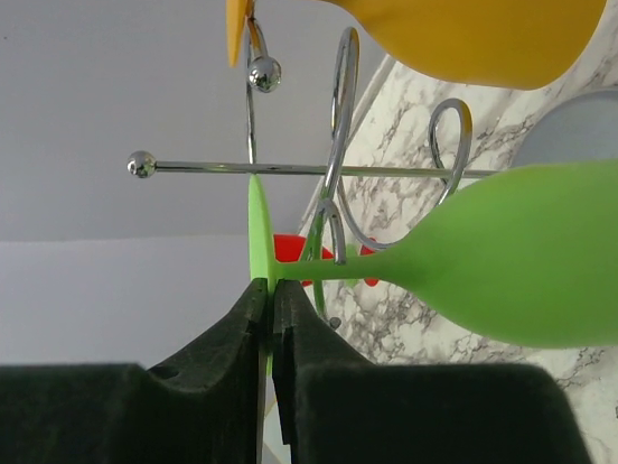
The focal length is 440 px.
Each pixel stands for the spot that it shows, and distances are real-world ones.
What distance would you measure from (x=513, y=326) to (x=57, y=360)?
37.77 inches

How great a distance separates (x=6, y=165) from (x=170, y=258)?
402 millimetres

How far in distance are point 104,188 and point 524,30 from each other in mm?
810

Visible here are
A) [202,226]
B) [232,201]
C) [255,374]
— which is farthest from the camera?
[202,226]

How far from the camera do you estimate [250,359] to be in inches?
3.40

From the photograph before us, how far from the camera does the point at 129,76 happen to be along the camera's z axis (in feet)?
1.996

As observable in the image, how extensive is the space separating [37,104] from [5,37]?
118mm

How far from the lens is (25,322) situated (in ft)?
2.955

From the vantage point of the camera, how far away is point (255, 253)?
6.52 inches

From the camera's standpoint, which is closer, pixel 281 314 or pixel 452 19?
pixel 281 314

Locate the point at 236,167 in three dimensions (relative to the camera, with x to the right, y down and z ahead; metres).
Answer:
(-0.037, -0.033, 0.227)

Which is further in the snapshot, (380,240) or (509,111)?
(380,240)

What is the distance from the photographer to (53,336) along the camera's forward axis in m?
0.902

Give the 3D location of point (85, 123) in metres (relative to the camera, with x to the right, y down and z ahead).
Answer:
(-0.352, -0.170, 0.678)

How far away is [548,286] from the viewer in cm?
15.9

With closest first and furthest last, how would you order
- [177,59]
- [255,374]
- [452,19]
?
1. [255,374]
2. [452,19]
3. [177,59]

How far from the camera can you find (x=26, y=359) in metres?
0.872

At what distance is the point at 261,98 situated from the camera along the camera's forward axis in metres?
0.686

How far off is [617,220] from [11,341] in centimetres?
104.7

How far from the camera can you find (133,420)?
0.032m

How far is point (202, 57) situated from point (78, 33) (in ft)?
0.504

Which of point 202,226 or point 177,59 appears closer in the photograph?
point 177,59

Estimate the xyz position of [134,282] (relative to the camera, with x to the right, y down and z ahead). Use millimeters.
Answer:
(-399, 117, 994)
